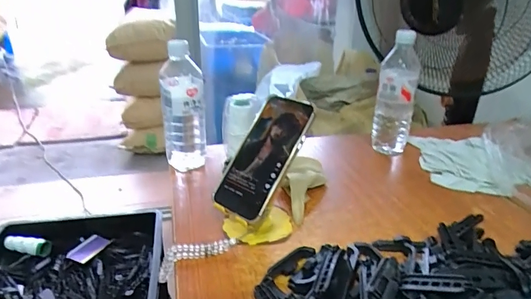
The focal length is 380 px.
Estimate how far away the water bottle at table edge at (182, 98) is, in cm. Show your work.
Edge pixels: (179, 39), (185, 172)
Physical size parallel to the image plane ≈ 22.1 cm
Apparent size = √((185 − 179)² + (172 − 39)²) = 133 px
Distance = focal length × physical size ÷ apparent size = 380 × 22.1 ÷ 133 = 63.1 cm
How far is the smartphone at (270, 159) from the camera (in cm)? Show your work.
Edge pixels: (297, 100), (233, 214)
Physical size parallel to the image plane ≈ 16.7 cm
Apparent size = √((297 − 233)² + (214 − 100)²) = 131 px
Distance = focal length × physical size ÷ apparent size = 380 × 16.7 ÷ 131 = 48.4 cm
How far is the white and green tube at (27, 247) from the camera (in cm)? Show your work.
Edge pixels: (3, 242), (51, 249)
Physical size parallel to the image plane ≈ 12.3 cm
Apparent size = √((51 − 3)² + (249 − 242)²) = 49 px
Distance = focal length × physical size ÷ apparent size = 380 × 12.3 ÷ 49 = 95.4 cm
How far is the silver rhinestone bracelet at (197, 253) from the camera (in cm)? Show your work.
Edge pixels: (158, 280), (238, 240)
Physical size parallel to the image plane ≈ 10.8 cm
Apparent size = √((238 − 158)² + (280 − 240)²) = 89 px
Distance = focal length × physical size ÷ apparent size = 380 × 10.8 ÷ 89 = 46.1 cm
